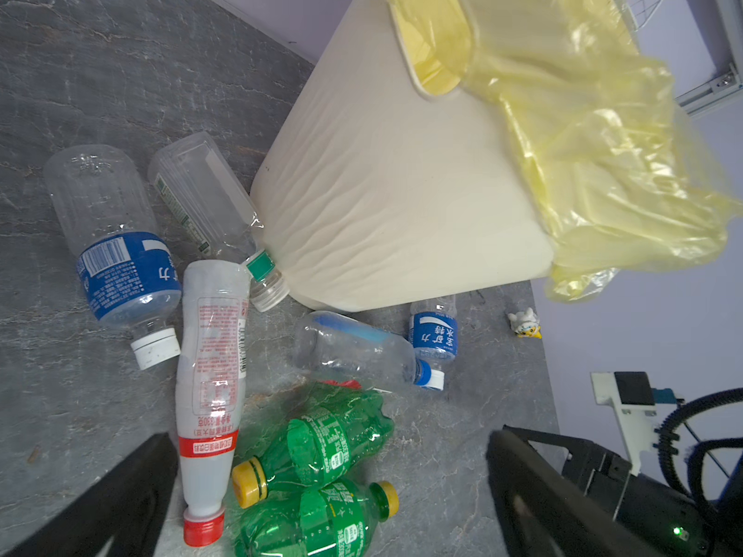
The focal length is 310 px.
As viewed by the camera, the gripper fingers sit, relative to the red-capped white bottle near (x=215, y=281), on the right.
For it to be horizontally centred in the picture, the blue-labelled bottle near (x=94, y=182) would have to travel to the right.
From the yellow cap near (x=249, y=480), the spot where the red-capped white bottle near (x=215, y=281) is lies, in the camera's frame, 2.9 cm to the left, 14.9 cm up and 0.6 cm forward.
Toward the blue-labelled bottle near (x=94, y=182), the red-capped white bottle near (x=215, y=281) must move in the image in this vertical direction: up.
